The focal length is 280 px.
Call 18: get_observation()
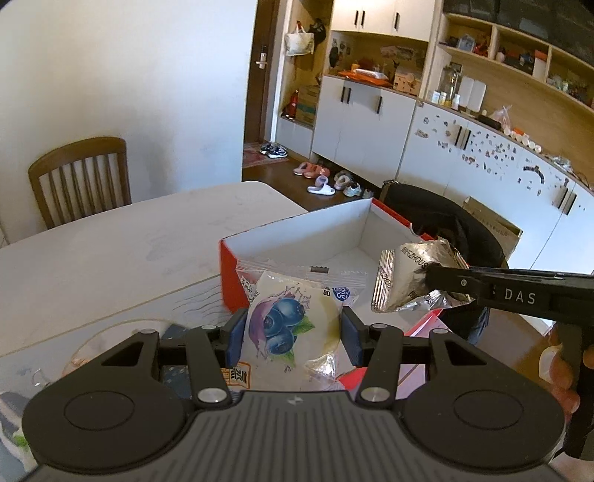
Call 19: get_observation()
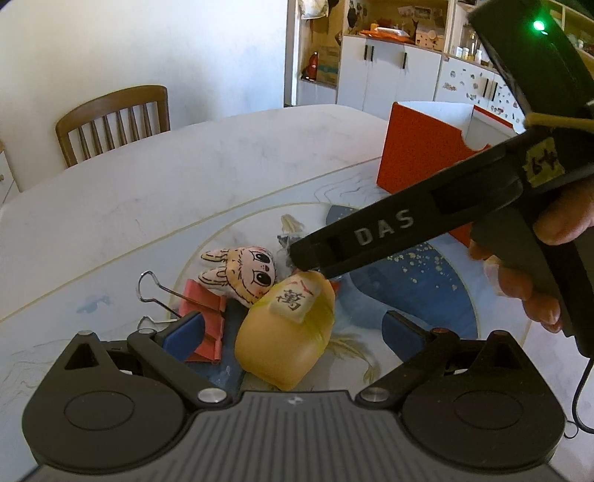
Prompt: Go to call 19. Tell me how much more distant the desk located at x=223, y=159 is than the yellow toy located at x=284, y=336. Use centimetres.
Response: Roughly 23.9cm.

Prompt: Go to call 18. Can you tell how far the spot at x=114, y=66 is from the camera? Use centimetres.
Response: Somewhere near 73.4cm.

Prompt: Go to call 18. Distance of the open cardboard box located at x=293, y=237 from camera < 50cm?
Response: Yes.

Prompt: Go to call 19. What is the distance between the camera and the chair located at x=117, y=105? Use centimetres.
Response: The depth is 77.0cm.

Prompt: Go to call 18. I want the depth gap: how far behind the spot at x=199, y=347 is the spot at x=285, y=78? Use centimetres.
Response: Roughly 257.7cm.

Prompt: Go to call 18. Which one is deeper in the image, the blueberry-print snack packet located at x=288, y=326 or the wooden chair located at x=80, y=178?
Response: The wooden chair is more distant.

